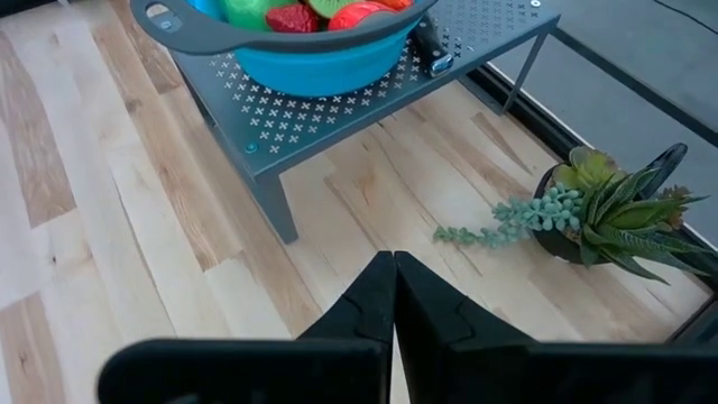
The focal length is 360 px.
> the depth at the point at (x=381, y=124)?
It's about 45 centimeters away.
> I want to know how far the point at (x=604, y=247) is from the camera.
Looks like 29 centimeters.
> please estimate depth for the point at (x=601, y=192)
The camera is 28 centimeters from the point at (x=601, y=192).
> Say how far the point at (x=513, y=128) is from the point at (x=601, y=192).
~19 centimeters
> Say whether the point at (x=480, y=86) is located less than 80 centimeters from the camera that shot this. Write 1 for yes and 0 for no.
1
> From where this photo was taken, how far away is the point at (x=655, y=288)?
Depth: 35 centimeters.
